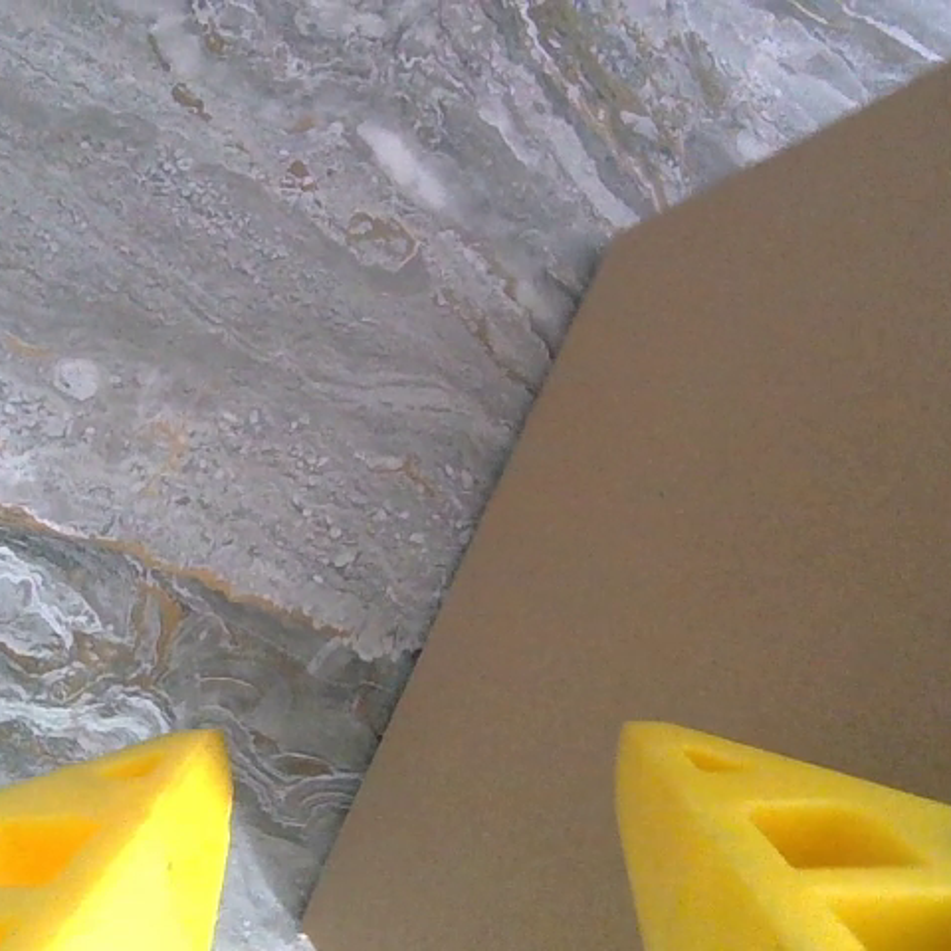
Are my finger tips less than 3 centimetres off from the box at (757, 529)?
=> no
